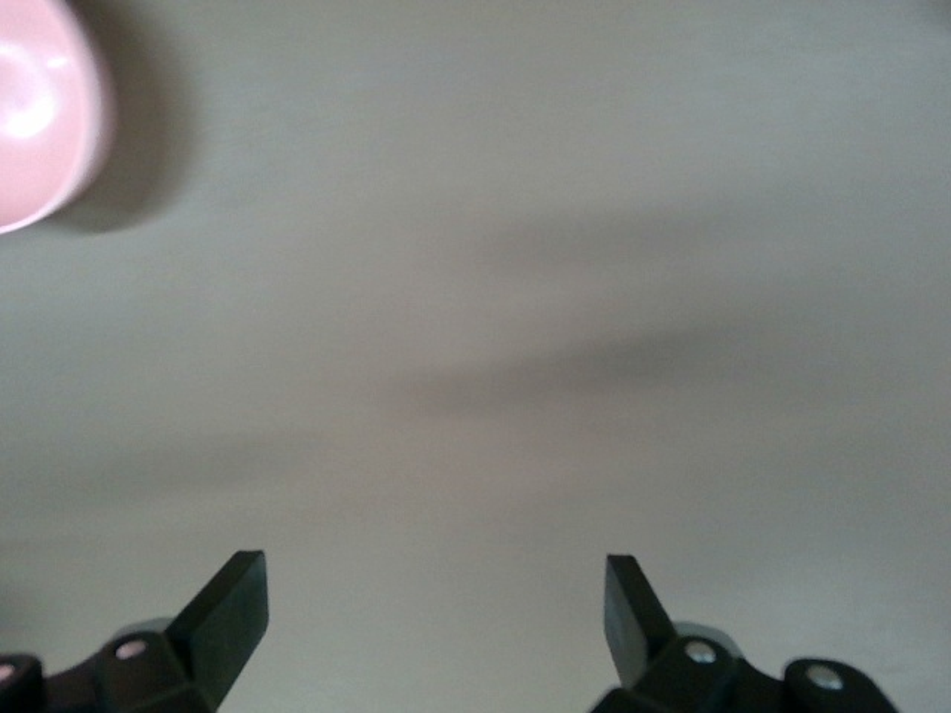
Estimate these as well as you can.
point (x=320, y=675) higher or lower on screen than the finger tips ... Lower
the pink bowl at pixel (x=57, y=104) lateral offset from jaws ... Left 216 mm
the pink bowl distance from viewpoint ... 308 mm
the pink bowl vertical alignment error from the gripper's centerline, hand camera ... Up 179 mm
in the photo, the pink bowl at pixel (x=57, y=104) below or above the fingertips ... Above
